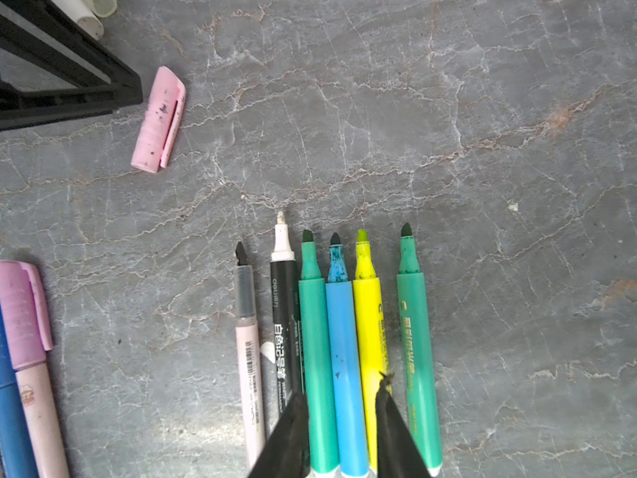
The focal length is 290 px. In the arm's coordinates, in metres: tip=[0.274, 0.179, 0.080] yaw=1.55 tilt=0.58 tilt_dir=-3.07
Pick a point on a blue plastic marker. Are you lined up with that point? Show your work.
Blue plastic marker: at (342, 354)
Going straight down, the gripper lands at: (341, 362)
Error right in the picture: about 0.000 m
Error up in the picture: about 0.004 m
Picture right, in the arm's axes = (cos(yaw), sin(yaw)) = (cos(1.55), sin(1.55)) = (0.021, 1.000)
Picture up, in the arm's axes = (-sin(yaw), cos(yaw)) = (-1.000, 0.021)
Move = error right * picture right + error up * picture up = 0.000 * (0.021, 1.000) + 0.004 * (-1.000, 0.021) = (-0.004, 0.000) m
Target = tip + move = (0.274, 0.179) + (-0.004, 0.000) = (0.270, 0.179) m
Distance to move = sqrt((-0.004)^2 + 0.000^2) = 0.004 m
Lined up (within 0.02 m)? 0.004 < 0.02, so yes
